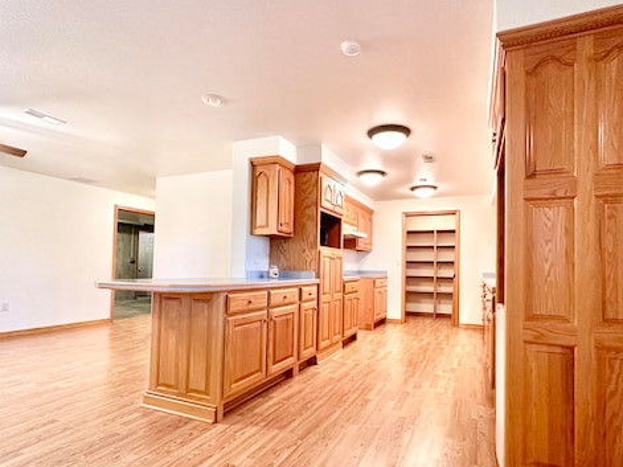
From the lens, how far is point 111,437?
7.14 ft

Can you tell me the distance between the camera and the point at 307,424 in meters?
2.31

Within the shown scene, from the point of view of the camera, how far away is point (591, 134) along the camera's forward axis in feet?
4.85

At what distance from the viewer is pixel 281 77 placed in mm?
2672

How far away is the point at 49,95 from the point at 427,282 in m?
6.77

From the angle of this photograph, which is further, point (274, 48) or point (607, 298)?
point (274, 48)

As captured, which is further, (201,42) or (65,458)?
(201,42)

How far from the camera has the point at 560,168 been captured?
5.00 feet

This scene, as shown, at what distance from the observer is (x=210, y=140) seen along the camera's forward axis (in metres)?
4.13

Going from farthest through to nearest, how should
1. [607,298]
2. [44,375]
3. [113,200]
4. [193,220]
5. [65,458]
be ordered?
[113,200], [193,220], [44,375], [65,458], [607,298]

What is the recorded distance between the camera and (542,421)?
4.76 ft

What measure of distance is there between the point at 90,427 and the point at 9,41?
2564mm

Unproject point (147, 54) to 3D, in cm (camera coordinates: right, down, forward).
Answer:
(-110, -120, 249)

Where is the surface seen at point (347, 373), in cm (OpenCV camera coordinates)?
(38, 147, 342)

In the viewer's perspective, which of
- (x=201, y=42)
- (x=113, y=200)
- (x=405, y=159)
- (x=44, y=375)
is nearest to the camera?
(x=201, y=42)

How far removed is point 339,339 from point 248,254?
1.68m

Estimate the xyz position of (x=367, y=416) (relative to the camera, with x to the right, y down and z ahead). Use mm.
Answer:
(421, 1363, 2407)

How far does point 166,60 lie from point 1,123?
8.42 feet

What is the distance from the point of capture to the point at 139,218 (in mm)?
9123

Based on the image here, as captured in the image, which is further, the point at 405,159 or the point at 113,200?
the point at 113,200

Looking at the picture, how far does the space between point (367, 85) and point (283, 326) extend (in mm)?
2217

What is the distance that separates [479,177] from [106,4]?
4843 millimetres

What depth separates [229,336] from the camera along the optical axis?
2481mm
